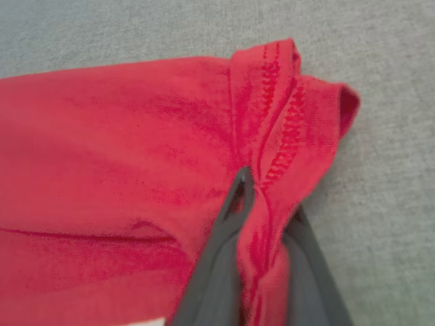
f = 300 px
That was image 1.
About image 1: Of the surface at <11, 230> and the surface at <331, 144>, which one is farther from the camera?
When the surface at <331, 144> and the surface at <11, 230> are compared by camera distance, the farther is the surface at <11, 230>.
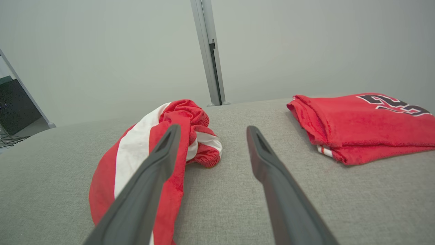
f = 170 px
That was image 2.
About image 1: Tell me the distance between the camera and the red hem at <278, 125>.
Along the camera's viewing axis, the red hem at <278, 125> is 0.091 m out.
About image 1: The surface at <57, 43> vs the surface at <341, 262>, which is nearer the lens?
Looking at the surface at <57, 43> and the surface at <341, 262>, what sits nearer the lens is the surface at <341, 262>.
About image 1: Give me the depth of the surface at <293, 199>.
The surface at <293, 199> is at a depth of 0.078 m.
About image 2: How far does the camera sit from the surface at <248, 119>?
The depth of the surface at <248, 119> is 0.349 m.
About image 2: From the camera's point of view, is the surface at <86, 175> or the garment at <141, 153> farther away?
Seen from the camera, of the garment at <141, 153> and the surface at <86, 175> the further one is the surface at <86, 175>.
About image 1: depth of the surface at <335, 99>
From where the picture was taken, the surface at <335, 99> is about 0.086 m away.
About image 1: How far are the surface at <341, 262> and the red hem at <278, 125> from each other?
The distance from the surface at <341, 262> to the red hem at <278, 125> is 0.044 m.
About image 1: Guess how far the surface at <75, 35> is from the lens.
The camera depth at the surface at <75, 35> is 0.177 m.
